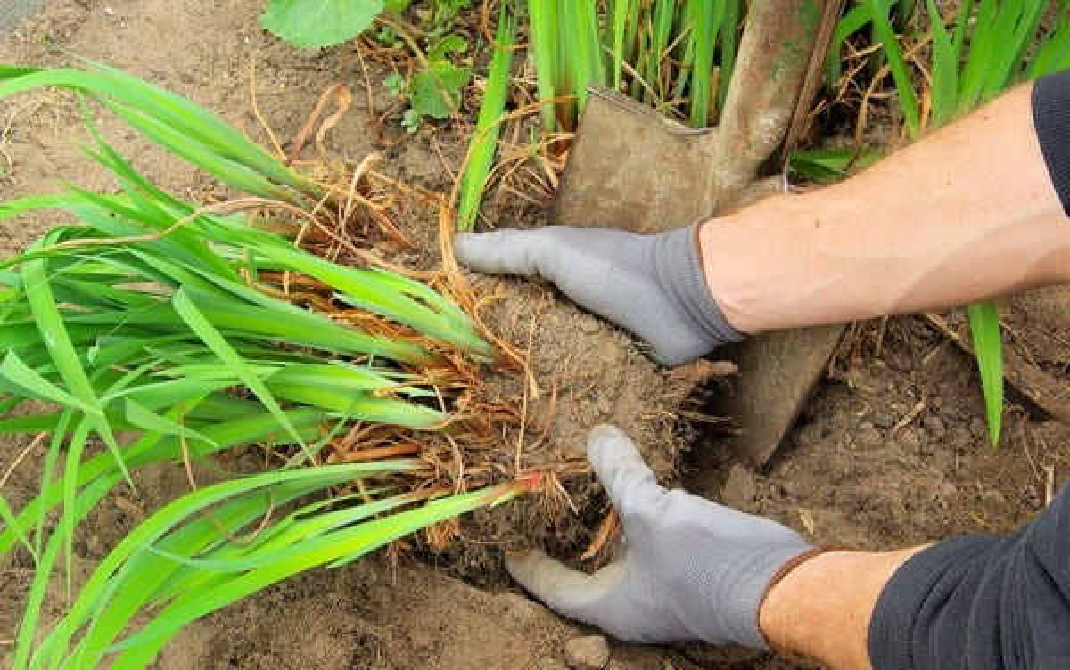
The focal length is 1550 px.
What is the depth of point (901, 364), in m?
1.138
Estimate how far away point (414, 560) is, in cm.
109.3
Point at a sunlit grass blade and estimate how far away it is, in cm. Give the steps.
Position in the image: (988, 362)
Endpoints: (983, 302), (995, 444)
Size in the image = sqrt((995 - 983)^2 + (444 - 302)^2) = 143 px
Real size ≈ 9.6 cm
Depth = focal length * real size / size in the image = 1550 * 9.6 / 143 = 104.1 cm
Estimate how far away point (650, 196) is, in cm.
112.0
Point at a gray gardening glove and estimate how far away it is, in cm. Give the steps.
Position in the image: (667, 562)
Endpoints: (507, 558), (799, 558)
Size in the image = 799 - 507 = 292 px
Real size ≈ 19.4 cm
Depth = focal length * real size / size in the image = 1550 * 19.4 / 292 = 103.0 cm
